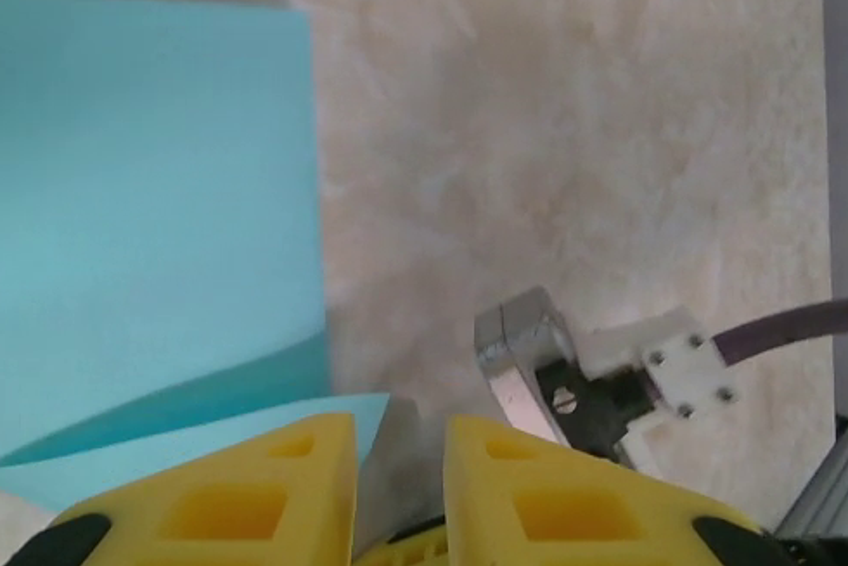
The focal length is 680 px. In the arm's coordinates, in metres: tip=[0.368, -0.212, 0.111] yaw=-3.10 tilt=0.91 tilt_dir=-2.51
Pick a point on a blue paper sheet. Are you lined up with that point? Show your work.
Blue paper sheet: at (123, 170)
Spot straight below the gripper: (102, 341)
Offset right in the picture ≈ 0.005 m
Offset up in the picture ≈ 0.041 m
Picture right, in the arm's axes = (cos(yaw), sin(yaw)) = (cos(-3.10), sin(-3.10)) = (-0.999, -0.042)
Picture up, in the arm's axes = (-sin(yaw), cos(yaw)) = (0.042, -0.999)
Move = offset right * picture right + offset up * picture up = 0.005 * (-0.999, -0.042) + 0.041 * (0.042, -0.999) = (-0.003, -0.041) m
Target = tip + move = (0.368, -0.212) + (-0.003, -0.041) = (0.365, -0.253) m
Distance to move = sqrt((-0.003)^2 + (-0.041)^2) = 0.041 m
Lined up (within 0.02 m)? 0.041 >= 0.02, so no
